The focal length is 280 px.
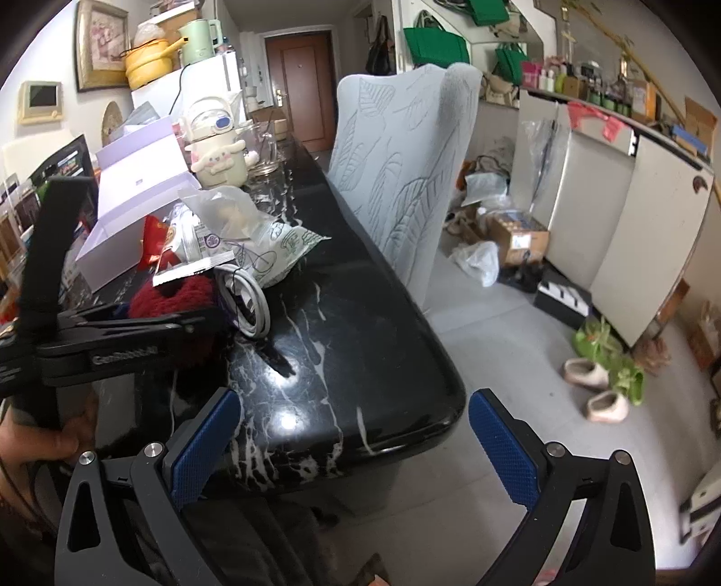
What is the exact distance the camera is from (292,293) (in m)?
0.225

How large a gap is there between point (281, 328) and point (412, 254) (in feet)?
0.745

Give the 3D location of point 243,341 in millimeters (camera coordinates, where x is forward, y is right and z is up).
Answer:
(190, -81, -25)

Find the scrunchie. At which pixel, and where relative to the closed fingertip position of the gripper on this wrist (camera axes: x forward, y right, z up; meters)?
[176,293], offset (0.035, -0.125, 0.046)

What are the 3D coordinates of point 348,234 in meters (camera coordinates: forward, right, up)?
(0.290, -0.006, 0.079)

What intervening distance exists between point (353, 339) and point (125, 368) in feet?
0.464

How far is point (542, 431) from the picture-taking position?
0.743 metres

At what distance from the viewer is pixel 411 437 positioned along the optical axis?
141mm

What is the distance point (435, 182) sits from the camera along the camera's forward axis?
0.299 m

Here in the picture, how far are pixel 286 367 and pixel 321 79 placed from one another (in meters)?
4.204

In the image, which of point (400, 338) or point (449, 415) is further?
point (400, 338)

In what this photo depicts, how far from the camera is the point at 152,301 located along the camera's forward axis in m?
0.150

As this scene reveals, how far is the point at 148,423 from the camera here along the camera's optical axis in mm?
141

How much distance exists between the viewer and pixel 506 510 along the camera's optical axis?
57.5 centimetres

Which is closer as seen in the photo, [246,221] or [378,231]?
[246,221]

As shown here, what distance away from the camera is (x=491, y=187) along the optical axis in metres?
1.417

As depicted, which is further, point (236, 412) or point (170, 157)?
point (170, 157)

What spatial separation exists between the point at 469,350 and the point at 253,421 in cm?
103.5
